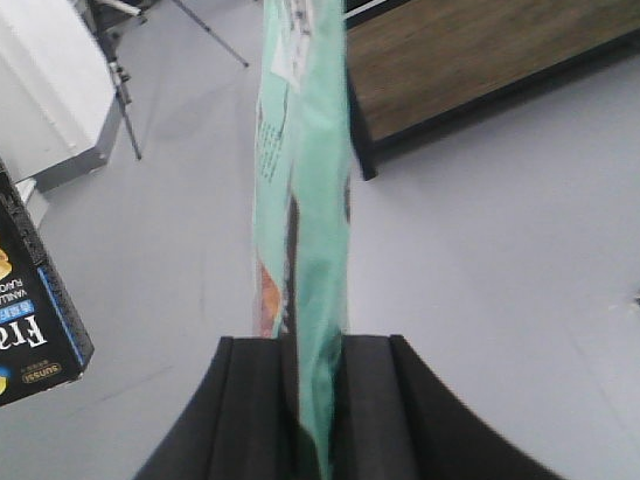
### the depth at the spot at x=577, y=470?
116 cm

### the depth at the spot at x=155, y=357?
191 cm

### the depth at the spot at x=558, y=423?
124 cm

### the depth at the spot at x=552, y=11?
178 cm

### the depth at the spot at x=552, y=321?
140 cm

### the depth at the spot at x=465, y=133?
204 cm

